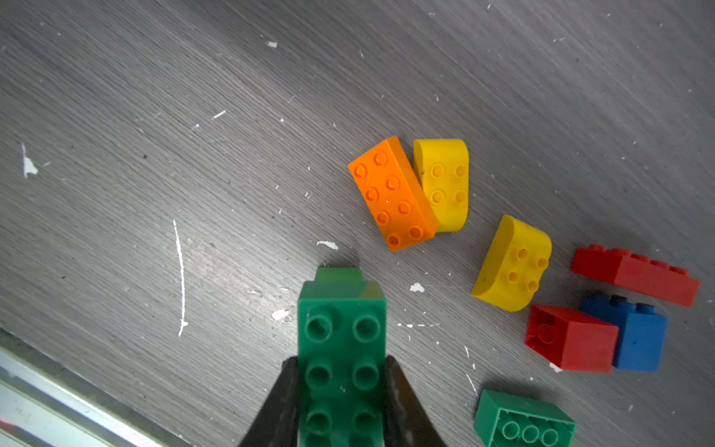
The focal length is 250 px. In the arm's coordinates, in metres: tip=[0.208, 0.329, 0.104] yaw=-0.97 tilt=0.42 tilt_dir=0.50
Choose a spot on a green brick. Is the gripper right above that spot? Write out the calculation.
Green brick: pixel (341, 303)
Where the gripper would land: (346, 368)
Error right in the picture ≈ -0.002 m
Error up in the picture ≈ 0.027 m
Picture right, in the arm's axes = (cos(yaw), sin(yaw)) = (cos(-0.97), sin(-0.97)) = (0.565, -0.825)
Picture up, in the arm's axes = (-sin(yaw), cos(yaw)) = (0.825, 0.565)
Move = error right × picture right + error up × picture up = -0.002 × (0.565, -0.825) + 0.027 × (0.825, 0.565) = (0.021, 0.017) m
Target = tip + move = (0.208, 0.329) + (0.021, 0.017) = (0.229, 0.346) m
Distance to move = √(0.021² + 0.017²) = 0.027 m
Lined up (within 0.02 m)? 0.027 ≥ 0.02, so no
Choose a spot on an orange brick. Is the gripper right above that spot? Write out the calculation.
Orange brick: pixel (383, 174)
Where the gripper would land: (346, 368)
Error right in the picture ≈ 0.026 m
Error up in the picture ≈ 0.078 m
Picture right, in the arm's axes = (cos(yaw), sin(yaw)) = (cos(-0.97), sin(-0.97)) = (0.565, -0.825)
Picture up, in the arm's axes = (-sin(yaw), cos(yaw)) = (0.825, 0.565)
Move = error right × picture right + error up × picture up = 0.026 × (0.565, -0.825) + 0.078 × (0.825, 0.565) = (0.079, 0.023) m
Target = tip + move = (0.208, 0.329) + (0.079, 0.023) = (0.287, 0.352) m
Distance to move = √(0.079² + 0.023²) = 0.082 m
Lined up (within 0.02 m)? 0.082 ≥ 0.02, so no
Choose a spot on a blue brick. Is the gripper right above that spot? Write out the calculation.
Blue brick: pixel (641, 325)
Where the gripper would land: (346, 368)
Error right in the picture ≈ 0.207 m
Error up in the picture ≈ -0.015 m, ignoring height (the point only appears above the landing spot because of the viewpoint)
Picture right, in the arm's axes = (cos(yaw), sin(yaw)) = (cos(-0.97), sin(-0.97)) = (0.565, -0.825)
Picture up, in the arm's axes = (-sin(yaw), cos(yaw)) = (0.825, 0.565)
Move = error right × picture right + error up × picture up = 0.207 × (0.565, -0.825) + (-0.015) × (0.825, 0.565) = (0.105, -0.179) m
Target = tip + move = (0.208, 0.329) + (0.105, -0.179) = (0.313, 0.150) m
Distance to move = √(0.105² + (-0.179)²) = 0.208 m
Lined up (within 0.02 m)? 0.208 ≥ 0.02, so no
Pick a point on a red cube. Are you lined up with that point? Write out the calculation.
Red cube: pixel (567, 336)
Where the gripper would land: (346, 368)
Error right in the picture ≈ 0.154 m
Error up in the picture ≈ -0.021 m, ignoring height (the point only appears above the landing spot because of the viewpoint)
Picture right, in the arm's axes = (cos(yaw), sin(yaw)) = (cos(-0.97), sin(-0.97)) = (0.565, -0.825)
Picture up, in the arm's axes = (-sin(yaw), cos(yaw)) = (0.825, 0.565)
Move = error right × picture right + error up × picture up = 0.154 × (0.565, -0.825) + (-0.021) × (0.825, 0.565) = (0.070, -0.139) m
Target = tip + move = (0.208, 0.329) + (0.070, -0.139) = (0.278, 0.190) m
Distance to move = √(0.070² + (-0.139)²) = 0.156 m
Lined up (within 0.02 m)? 0.156 ≥ 0.02, so no
